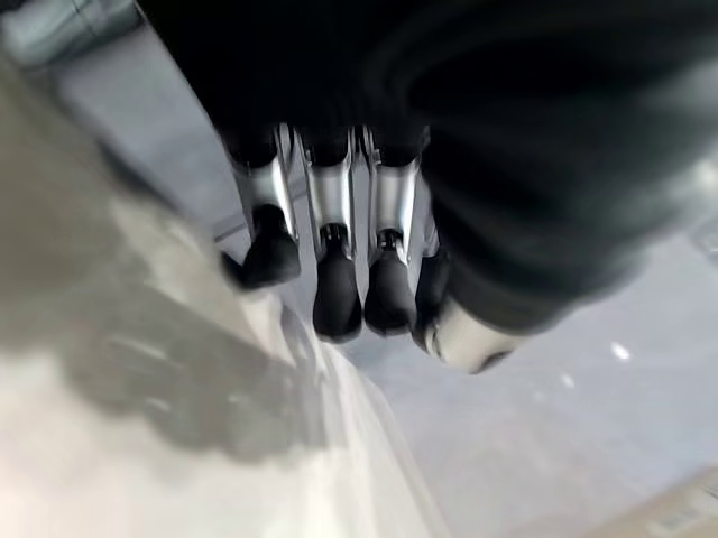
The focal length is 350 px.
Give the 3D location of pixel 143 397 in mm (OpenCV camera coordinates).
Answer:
(-70, 34, 111)

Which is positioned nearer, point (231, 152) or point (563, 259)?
point (563, 259)

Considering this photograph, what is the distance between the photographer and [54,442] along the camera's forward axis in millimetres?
83

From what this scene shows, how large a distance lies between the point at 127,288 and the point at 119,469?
0.05 metres

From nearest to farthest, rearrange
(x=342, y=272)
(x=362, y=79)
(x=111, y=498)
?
(x=362, y=79)
(x=111, y=498)
(x=342, y=272)

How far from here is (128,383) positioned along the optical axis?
0.11m

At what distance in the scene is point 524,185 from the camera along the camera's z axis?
1.87 inches

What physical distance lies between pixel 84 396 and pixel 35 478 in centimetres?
2.7

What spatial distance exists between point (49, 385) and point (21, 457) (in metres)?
0.02

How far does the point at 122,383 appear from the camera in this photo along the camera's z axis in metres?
0.11

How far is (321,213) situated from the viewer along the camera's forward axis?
0.430ft

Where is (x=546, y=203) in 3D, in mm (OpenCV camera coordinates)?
(24, -12, 47)

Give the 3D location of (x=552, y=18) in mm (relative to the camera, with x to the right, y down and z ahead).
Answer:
(19, -27, 35)

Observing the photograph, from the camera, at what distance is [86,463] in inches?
3.36

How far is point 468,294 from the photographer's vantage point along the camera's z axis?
7.1 centimetres

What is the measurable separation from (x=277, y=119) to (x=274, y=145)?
0.05 m

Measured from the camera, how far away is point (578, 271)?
55 mm

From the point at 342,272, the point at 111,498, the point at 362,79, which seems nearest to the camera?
the point at 362,79

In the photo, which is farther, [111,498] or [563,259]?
[111,498]

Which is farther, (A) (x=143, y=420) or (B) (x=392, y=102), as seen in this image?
(A) (x=143, y=420)

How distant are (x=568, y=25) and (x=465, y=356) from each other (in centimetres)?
7.7

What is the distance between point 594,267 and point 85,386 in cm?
12.6

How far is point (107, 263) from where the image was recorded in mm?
108
